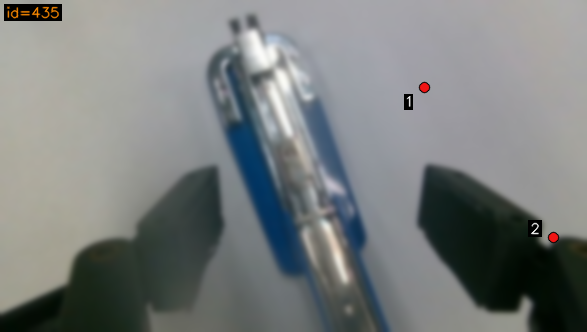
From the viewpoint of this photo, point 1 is one hundred eighty millimetres away.
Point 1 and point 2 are one hundred six millimetres apart.
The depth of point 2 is one hundred fifty-eight millimetres.
